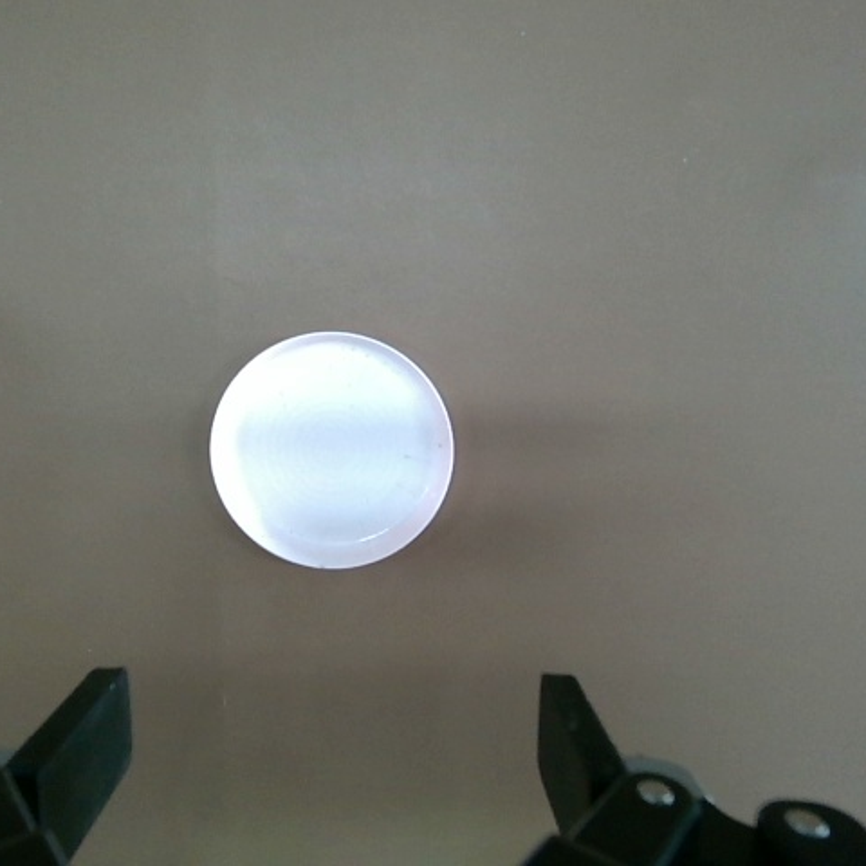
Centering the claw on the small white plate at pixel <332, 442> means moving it 28mm to the left and 10mm up.
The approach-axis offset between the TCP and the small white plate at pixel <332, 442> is 388mm.
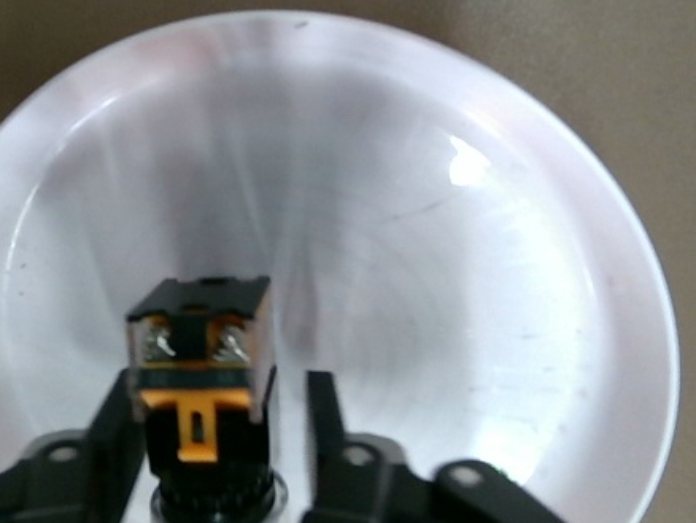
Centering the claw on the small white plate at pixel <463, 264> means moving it 59mm to the right and 40mm up.
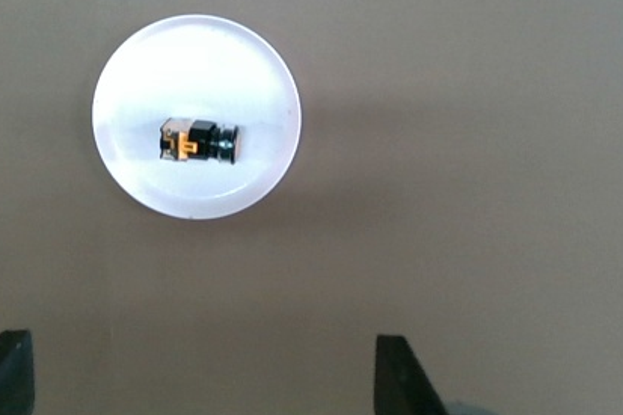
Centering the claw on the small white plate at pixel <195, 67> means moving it 33mm to the left and 80mm up.
